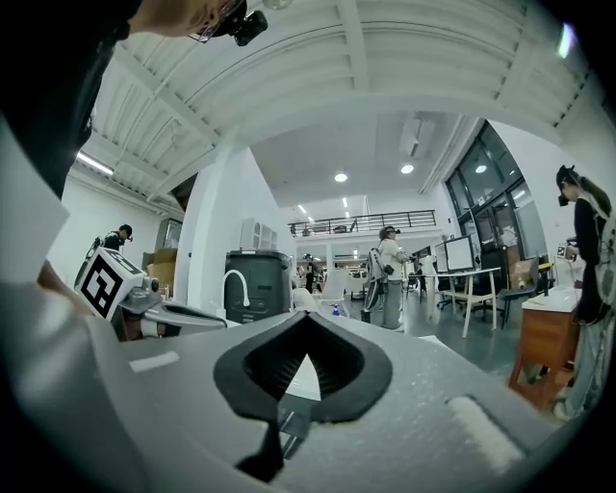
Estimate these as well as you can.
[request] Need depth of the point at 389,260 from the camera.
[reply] Estimated at 1.97 m.
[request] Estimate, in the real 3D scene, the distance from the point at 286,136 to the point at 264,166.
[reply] Approximately 1.72 m.
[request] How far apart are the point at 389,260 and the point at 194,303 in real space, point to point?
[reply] 2.34 m
